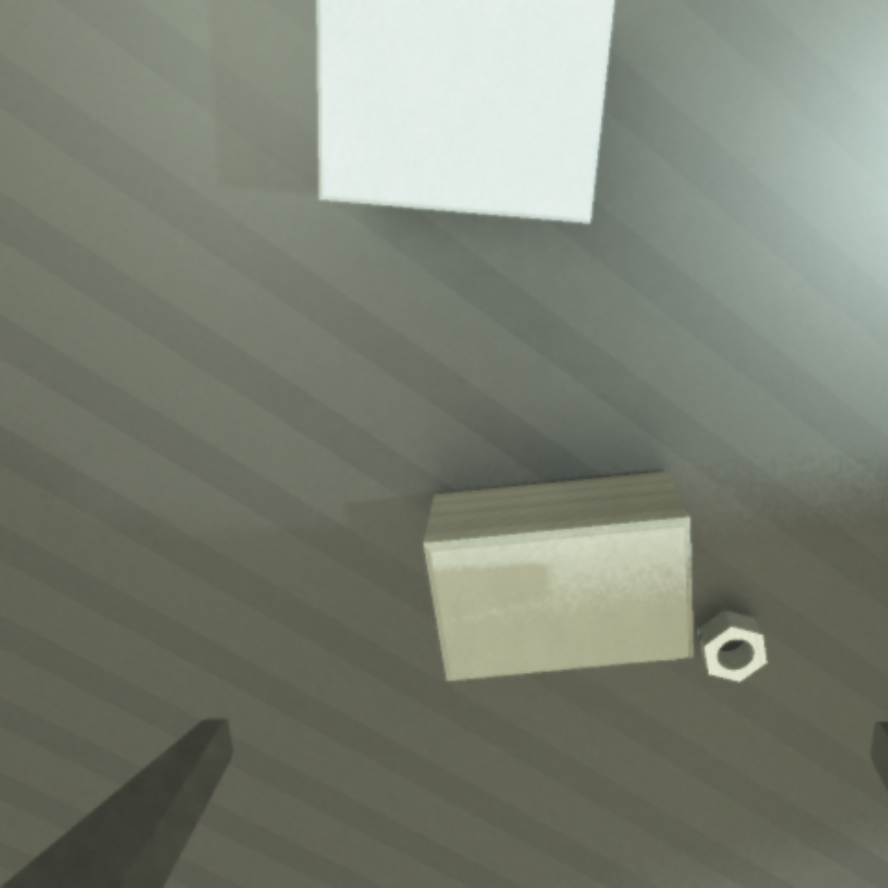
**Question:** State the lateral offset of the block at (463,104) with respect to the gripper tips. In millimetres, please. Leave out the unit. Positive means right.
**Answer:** -12

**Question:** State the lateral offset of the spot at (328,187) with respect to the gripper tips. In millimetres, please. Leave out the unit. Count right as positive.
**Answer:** -32

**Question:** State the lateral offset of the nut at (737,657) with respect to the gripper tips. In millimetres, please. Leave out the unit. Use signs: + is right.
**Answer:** +43

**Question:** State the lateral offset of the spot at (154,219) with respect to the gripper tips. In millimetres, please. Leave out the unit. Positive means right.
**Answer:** -71

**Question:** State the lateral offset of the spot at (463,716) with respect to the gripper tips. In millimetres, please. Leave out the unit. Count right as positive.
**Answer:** -20

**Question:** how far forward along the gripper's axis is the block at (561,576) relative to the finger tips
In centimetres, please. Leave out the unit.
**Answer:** 4.8

